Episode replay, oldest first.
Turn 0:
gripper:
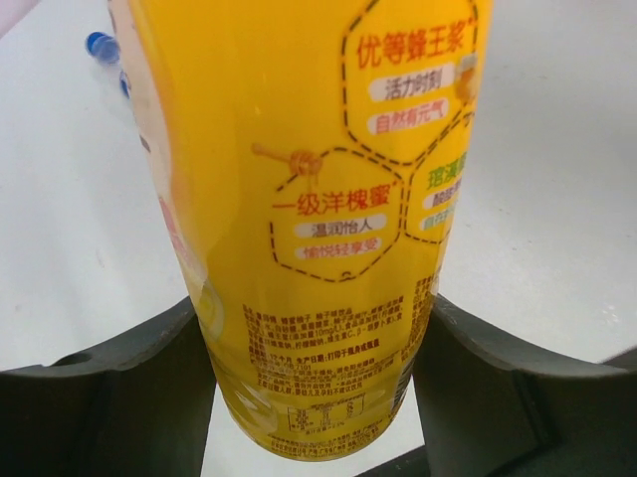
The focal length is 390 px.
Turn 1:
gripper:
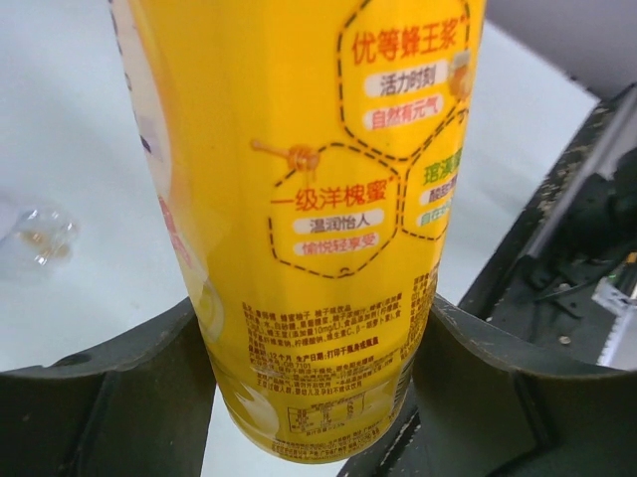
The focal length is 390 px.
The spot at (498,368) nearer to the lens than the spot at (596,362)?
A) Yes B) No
A) Yes
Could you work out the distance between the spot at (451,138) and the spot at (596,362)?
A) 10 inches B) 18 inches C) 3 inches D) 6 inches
B) 18 inches
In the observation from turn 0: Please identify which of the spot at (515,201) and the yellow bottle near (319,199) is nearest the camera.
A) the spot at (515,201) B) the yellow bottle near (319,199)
B) the yellow bottle near (319,199)
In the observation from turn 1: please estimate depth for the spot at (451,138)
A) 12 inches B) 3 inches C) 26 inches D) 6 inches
B) 3 inches
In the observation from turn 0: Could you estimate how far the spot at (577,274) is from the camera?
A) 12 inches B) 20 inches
A) 12 inches
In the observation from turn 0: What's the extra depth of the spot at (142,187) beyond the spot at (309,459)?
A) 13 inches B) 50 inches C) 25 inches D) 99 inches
A) 13 inches
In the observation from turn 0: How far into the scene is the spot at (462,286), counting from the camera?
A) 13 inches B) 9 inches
A) 13 inches
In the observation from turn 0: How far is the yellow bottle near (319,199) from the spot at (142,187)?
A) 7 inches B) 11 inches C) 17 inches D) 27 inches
C) 17 inches
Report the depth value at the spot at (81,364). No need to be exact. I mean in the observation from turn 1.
3 inches
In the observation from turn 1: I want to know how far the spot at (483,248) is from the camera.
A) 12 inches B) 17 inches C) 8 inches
B) 17 inches
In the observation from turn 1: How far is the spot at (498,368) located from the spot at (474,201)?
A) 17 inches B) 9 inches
A) 17 inches
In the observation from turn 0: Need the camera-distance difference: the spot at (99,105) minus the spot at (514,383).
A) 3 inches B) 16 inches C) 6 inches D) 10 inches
B) 16 inches
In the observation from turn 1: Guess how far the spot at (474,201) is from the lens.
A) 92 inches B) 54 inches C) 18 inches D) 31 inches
C) 18 inches
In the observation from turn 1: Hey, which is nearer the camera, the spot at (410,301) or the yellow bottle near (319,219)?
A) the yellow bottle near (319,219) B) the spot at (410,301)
A) the yellow bottle near (319,219)
